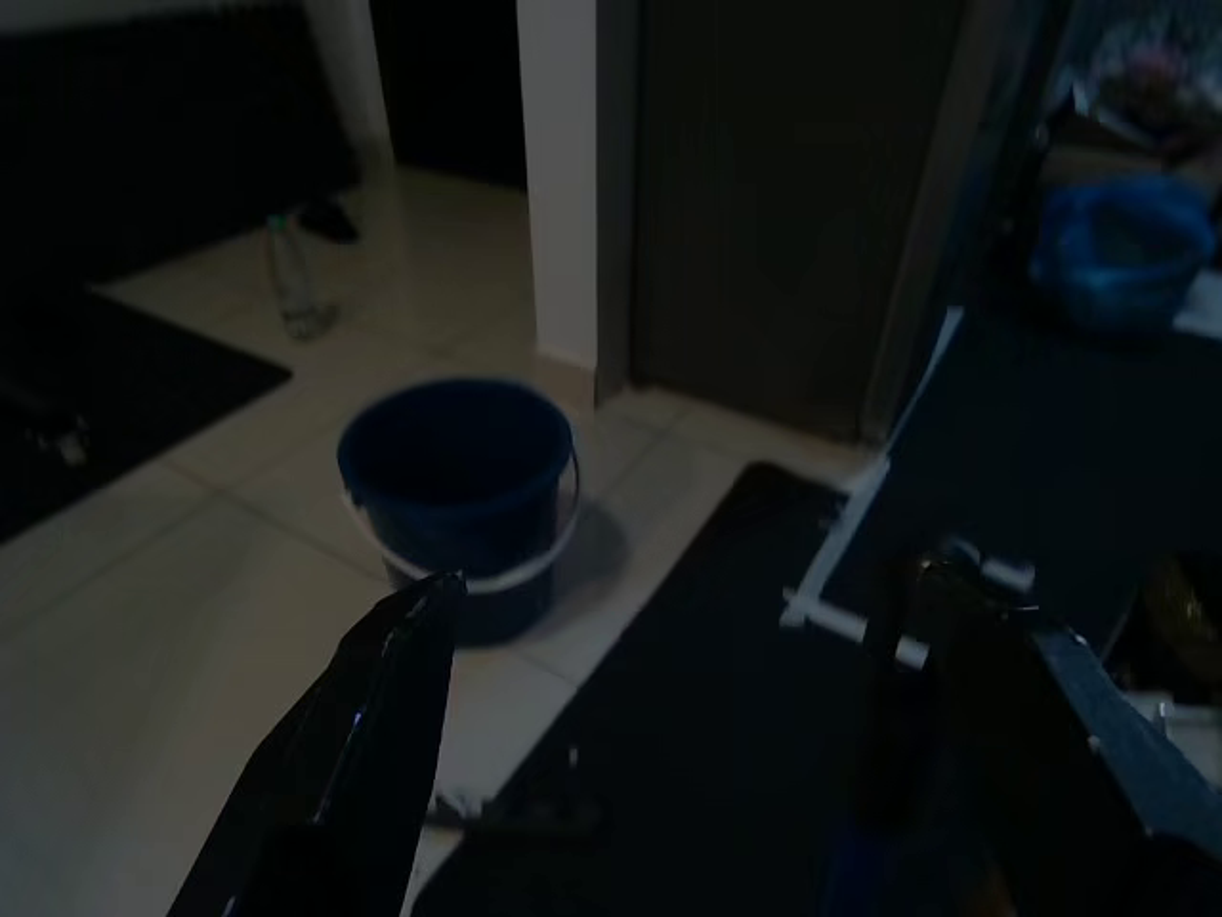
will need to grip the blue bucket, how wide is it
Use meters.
0.233 meters

